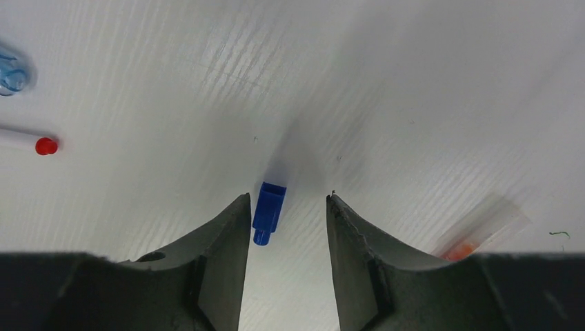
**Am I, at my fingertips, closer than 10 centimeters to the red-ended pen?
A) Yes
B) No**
B) No

